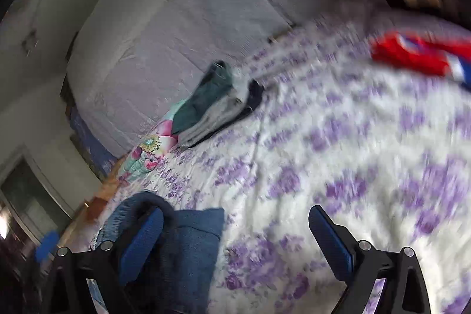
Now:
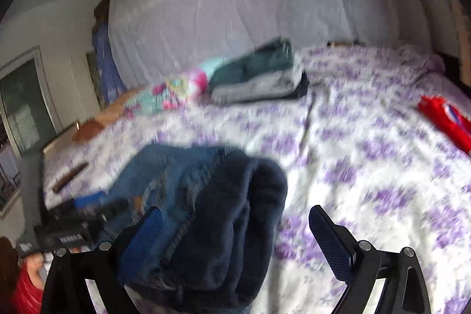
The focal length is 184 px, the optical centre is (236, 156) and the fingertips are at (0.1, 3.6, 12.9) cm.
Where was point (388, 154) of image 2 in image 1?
[340, 134]
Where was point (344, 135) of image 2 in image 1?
[291, 134]
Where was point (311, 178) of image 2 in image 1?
[254, 200]
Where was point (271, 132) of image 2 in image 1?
[224, 163]
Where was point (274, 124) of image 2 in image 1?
[228, 152]
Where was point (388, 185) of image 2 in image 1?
[341, 173]
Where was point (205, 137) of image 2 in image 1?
[178, 186]
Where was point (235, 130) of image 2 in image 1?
[199, 171]
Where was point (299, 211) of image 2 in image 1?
[246, 238]
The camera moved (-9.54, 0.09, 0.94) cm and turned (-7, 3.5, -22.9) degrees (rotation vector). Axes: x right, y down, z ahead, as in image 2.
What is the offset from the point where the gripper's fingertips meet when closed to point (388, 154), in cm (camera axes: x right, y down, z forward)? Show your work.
Same point in image 1: (340, 134)
Lens distortion: too large to triangulate
Depth ≈ 19.2 cm
Right of the camera ≈ 21.5 cm
Down from the camera ≈ -0.3 cm
Offset = (right, down, depth) - fingertips = (21.5, -0.3, 19.2) - (0.1, 3.6, 12.9) = (21.4, -3.9, 6.3) cm
Would closing now pinch that exact spot? no
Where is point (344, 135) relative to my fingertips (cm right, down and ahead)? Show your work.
Same point in image 1: (291, 134)
Lens distortion: too large to triangulate
Depth ≈ 26.1 cm
Right of the camera ≈ 17.7 cm
Down from the camera ≈ -3.5 cm
Offset = (right, down, depth) - fingertips = (17.7, -3.5, 26.1) - (0.1, 3.6, 12.9) = (17.6, -7.1, 13.2) cm
Would closing now pinch that exact spot? no
